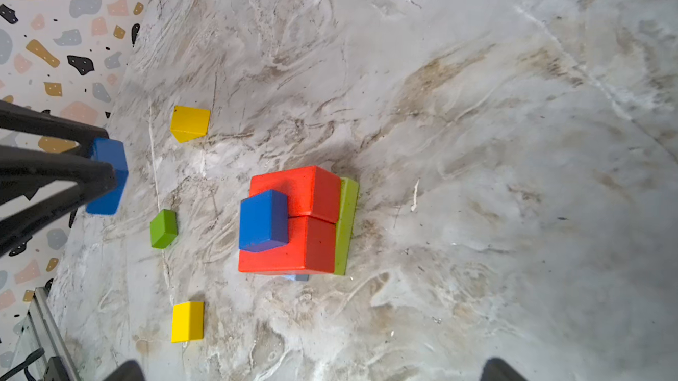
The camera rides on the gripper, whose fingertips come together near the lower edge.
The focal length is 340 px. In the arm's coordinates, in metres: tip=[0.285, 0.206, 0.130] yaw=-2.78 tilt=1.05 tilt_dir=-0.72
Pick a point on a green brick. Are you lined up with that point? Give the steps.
Green brick: pixel (166, 221)
Going straight down, the gripper lands at: (453, 358)
Offset right in the image ~ -0.285 m
Offset up in the image ~ 0.121 m
Image right, in the arm's axes = (cos(yaw), sin(yaw)) = (cos(-2.78), sin(-2.78)) = (-0.935, -0.354)
Image up, in the arm's axes = (-sin(yaw), cos(yaw)) = (0.354, -0.935)
Move = offset right * image right + offset up * image up = -0.285 * (-0.935, -0.354) + 0.121 * (0.354, -0.935) = (0.309, -0.012) m
Goal = tip + move = (0.285, 0.206) + (0.309, -0.012) = (0.594, 0.194) m
Length of the move = sqrt(0.309**2 + (-0.012)**2) = 0.309 m
Lined up (within 0.02 m)? 0.309 >= 0.02, so no
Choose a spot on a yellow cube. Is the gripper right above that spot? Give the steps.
Yellow cube: pixel (186, 313)
Going straight down, the gripper lands at: (453, 358)
Offset right in the image ~ -0.225 m
Offset up in the image ~ 0.030 m
Image right, in the arm's axes = (cos(yaw), sin(yaw)) = (cos(-2.78), sin(-2.78)) = (-0.935, -0.354)
Image up, in the arm's axes = (-sin(yaw), cos(yaw)) = (0.354, -0.935)
Move = offset right * image right + offset up * image up = -0.225 * (-0.935, -0.354) + 0.030 * (0.354, -0.935) = (0.221, 0.052) m
Goal = tip + move = (0.285, 0.206) + (0.221, 0.052) = (0.506, 0.258) m
Length of the move = sqrt(0.221**2 + 0.052**2) = 0.227 m
Lined up (within 0.02 m)? 0.227 >= 0.02, so no
